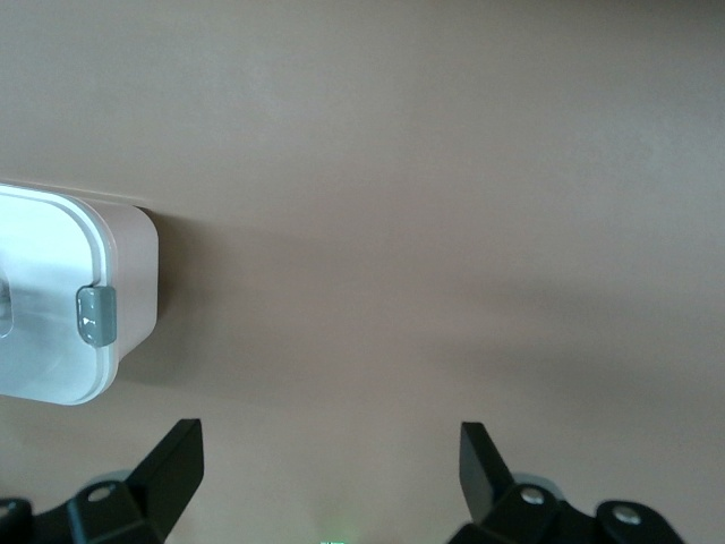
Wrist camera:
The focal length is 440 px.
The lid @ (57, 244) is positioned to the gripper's left.
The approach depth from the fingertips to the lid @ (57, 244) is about 12 inches.
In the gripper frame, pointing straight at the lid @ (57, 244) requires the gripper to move up.
